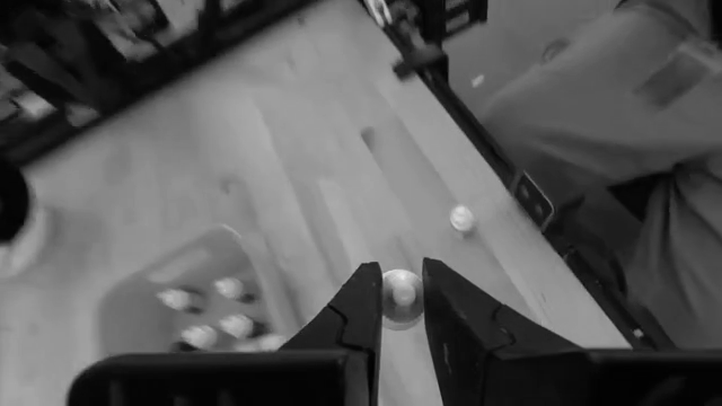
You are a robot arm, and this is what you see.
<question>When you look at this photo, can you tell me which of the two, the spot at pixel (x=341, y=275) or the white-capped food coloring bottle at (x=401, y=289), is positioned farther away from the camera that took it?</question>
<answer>The spot at pixel (x=341, y=275)</answer>
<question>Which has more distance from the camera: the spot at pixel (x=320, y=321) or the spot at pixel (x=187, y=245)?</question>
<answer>The spot at pixel (x=187, y=245)</answer>
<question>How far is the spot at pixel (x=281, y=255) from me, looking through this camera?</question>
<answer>14.3 inches</answer>
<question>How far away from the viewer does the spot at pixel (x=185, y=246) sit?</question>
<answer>11.8 inches</answer>
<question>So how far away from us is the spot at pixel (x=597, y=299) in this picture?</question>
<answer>11.0 inches</answer>
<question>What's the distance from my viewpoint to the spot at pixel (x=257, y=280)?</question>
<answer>13.8 inches</answer>
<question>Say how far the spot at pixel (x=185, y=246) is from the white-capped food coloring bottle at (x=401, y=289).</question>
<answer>10.0 inches</answer>
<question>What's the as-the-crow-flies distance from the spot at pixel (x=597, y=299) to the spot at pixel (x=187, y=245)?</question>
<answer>12.9 inches</answer>
